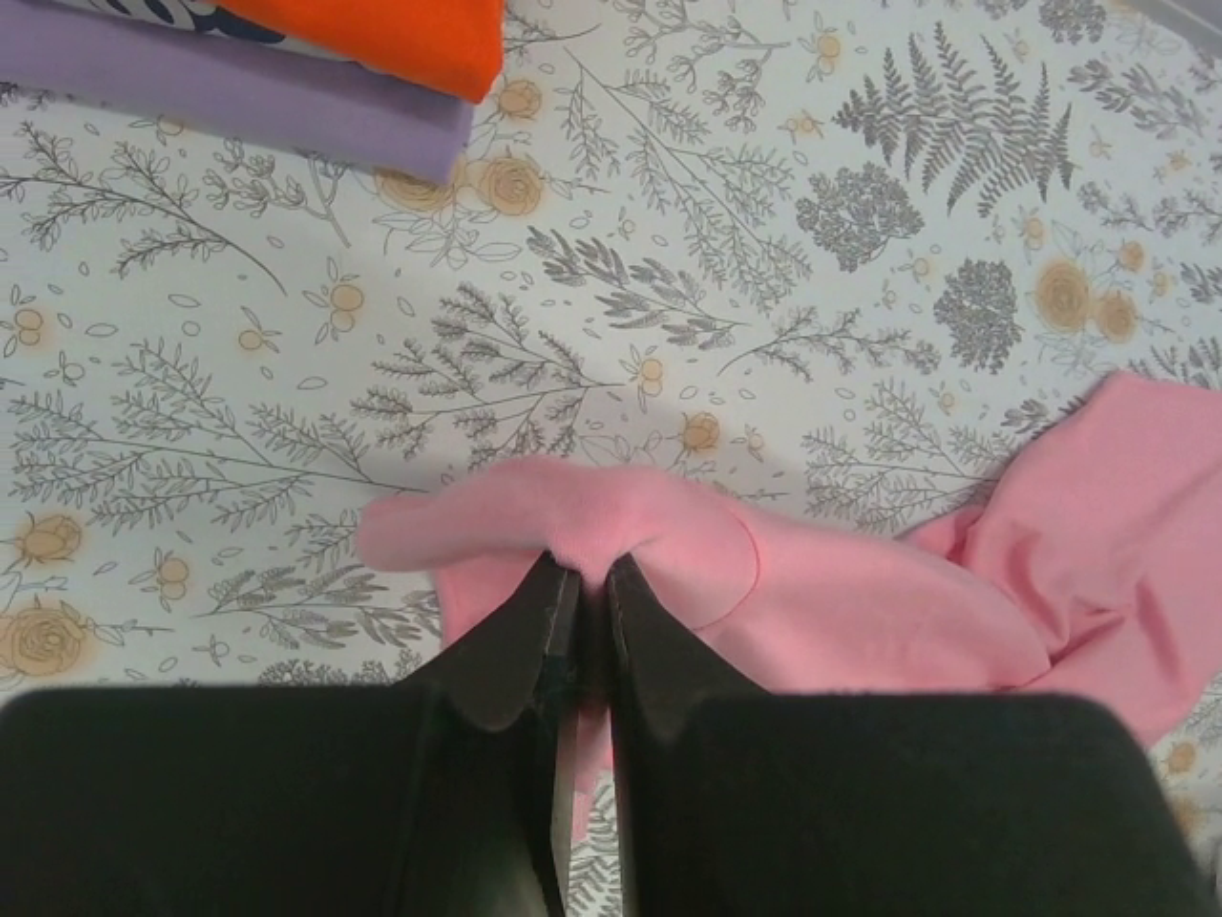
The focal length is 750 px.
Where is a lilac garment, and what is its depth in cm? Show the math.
Position in the image: (350, 113)
Opposite edges: (220, 131), (240, 43)
Span in pixels = √((240 − 220)² + (131 − 43)²) = 90 px
True span ≈ 3.4 cm
Depth = focal length × true span ÷ span in pixels = 750 × 3.4 ÷ 90 = 28.3 cm
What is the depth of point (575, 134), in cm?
34.1
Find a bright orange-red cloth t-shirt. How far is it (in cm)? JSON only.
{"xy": [440, 46], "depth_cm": 25.7}
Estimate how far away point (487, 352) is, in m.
0.331
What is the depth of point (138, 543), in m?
0.293
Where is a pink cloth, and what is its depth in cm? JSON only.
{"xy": [1075, 583], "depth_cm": 42.1}
